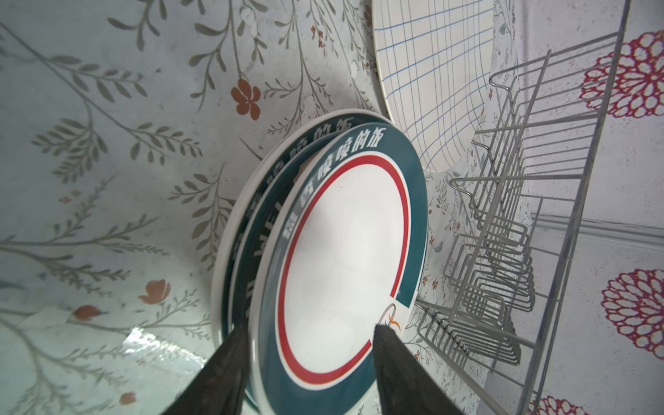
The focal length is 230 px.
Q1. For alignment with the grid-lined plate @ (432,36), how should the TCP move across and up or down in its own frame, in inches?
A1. 4.8 to the right, 4.9 up

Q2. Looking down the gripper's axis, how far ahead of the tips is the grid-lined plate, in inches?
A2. 8.4

